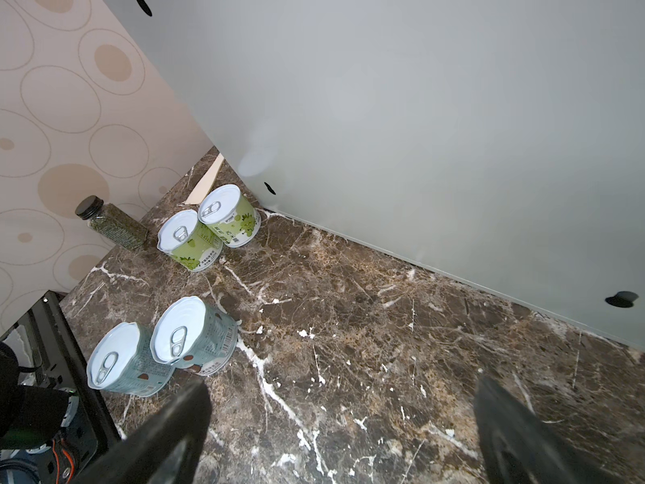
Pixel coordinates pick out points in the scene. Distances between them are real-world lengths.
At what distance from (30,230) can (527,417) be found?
0.780m

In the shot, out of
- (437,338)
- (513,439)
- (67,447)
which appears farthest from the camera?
(67,447)

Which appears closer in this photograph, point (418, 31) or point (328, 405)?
point (418, 31)

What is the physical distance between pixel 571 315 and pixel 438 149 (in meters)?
0.193

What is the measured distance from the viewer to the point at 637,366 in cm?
20.5

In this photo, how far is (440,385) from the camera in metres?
0.252

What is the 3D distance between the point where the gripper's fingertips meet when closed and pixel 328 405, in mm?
217

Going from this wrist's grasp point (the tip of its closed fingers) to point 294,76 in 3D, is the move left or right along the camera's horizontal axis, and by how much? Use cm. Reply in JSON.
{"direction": "left", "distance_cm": 2.6}

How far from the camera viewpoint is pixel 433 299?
0.296m

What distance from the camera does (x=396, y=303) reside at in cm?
31.0

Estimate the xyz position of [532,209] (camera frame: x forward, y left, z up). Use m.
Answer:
(0.167, -0.137, 0.020)

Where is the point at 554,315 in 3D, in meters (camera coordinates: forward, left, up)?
(0.240, -0.218, -0.064)

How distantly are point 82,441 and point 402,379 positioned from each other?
0.408 meters

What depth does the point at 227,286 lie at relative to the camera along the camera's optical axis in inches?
16.73

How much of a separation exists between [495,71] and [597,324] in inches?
8.93

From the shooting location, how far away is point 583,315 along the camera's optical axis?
0.709 ft

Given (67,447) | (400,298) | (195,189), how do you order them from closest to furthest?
(400,298) < (67,447) < (195,189)

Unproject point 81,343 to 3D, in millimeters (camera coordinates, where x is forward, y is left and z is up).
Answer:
(482, 397, -157)

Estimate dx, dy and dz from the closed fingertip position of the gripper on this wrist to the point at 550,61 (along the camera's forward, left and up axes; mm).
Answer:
(12, -90, 121)

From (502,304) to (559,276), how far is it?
3.03 inches

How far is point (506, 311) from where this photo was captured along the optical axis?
0.262 m

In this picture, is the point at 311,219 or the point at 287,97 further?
the point at 311,219

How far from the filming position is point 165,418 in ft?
0.259

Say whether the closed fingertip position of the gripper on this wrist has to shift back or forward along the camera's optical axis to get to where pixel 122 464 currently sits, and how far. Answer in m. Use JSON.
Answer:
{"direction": "back", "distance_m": 0.030}

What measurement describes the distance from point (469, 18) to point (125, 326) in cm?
45.1

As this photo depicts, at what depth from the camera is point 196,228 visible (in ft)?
1.411
